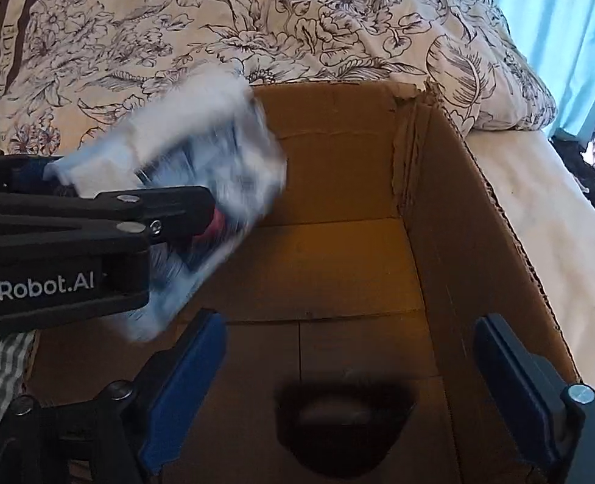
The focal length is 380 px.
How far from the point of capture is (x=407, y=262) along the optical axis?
0.33 metres

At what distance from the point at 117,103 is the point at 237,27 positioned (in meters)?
0.21

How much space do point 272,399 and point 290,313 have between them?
74 mm

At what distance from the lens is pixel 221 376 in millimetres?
275

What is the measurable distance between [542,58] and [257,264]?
136.6cm

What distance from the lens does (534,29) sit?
3.222 feet

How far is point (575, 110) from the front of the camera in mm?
1197

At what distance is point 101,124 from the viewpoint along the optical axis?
0.43 m

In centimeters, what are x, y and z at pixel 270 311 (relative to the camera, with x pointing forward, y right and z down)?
(30.7, -2.3, 5.7)

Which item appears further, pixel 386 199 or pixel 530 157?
pixel 530 157

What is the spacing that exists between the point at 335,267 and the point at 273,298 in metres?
0.06

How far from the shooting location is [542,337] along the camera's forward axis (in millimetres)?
129

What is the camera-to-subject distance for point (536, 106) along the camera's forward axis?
43.3 centimetres

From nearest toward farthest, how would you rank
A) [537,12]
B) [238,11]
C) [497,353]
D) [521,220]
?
[497,353]
[521,220]
[238,11]
[537,12]

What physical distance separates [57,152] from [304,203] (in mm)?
367

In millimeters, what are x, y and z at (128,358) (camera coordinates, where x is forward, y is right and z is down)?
(291, -148, 100)

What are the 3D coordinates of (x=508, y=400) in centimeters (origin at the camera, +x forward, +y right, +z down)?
(7.9, 5.2, 4.2)

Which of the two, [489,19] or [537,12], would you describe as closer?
[489,19]

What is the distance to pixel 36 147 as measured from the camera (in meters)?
0.44

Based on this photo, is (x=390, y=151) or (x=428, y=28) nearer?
(x=390, y=151)

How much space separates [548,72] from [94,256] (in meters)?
1.55

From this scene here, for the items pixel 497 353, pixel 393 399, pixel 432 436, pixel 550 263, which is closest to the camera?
pixel 497 353

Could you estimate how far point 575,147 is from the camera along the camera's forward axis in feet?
4.24
